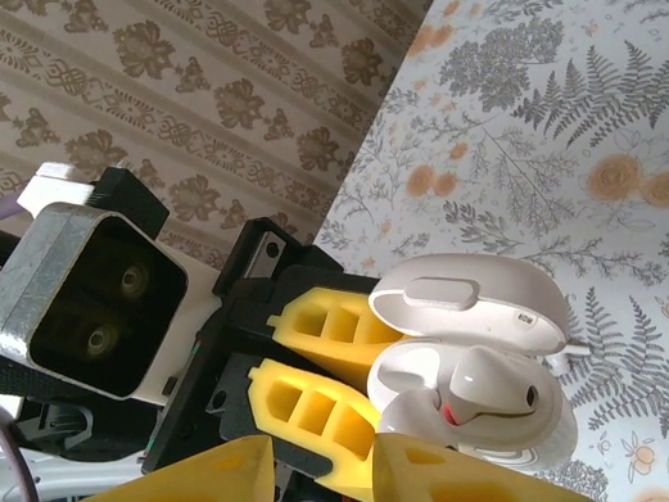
What is the remaining forward travel for the fingers to reach the charging case at (460, 303)? Round it.
=> About 2 cm
Left or right of the gripper: the charging case at (460, 303)?
=> Right
From the wrist camera view, is the earbud at (488, 384) on the gripper's left side? (yes/no)
=> No
Based on the wrist camera, what up or down move of the end effector aligns it with the charging case at (460, 303)? Round it.
=> Up: 2 cm
Depth of the earbud at (488, 384) from the viewer? Round it.
=> About 10 cm
